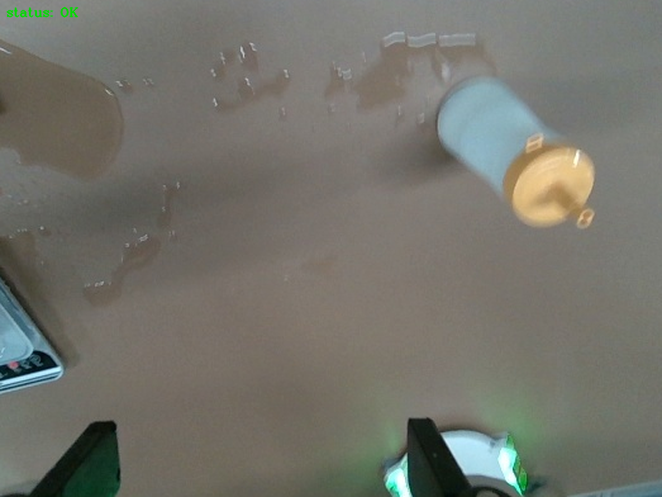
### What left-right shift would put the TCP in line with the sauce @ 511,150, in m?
0.160 m to the right

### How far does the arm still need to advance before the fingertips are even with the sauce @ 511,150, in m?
0.181 m

